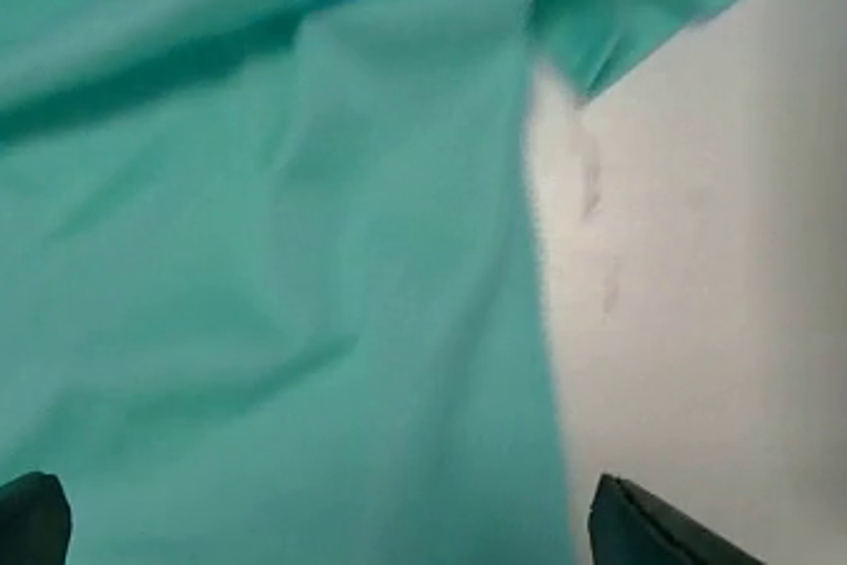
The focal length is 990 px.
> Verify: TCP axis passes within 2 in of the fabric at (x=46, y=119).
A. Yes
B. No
B
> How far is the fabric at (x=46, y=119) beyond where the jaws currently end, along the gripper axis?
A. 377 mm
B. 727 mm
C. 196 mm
C
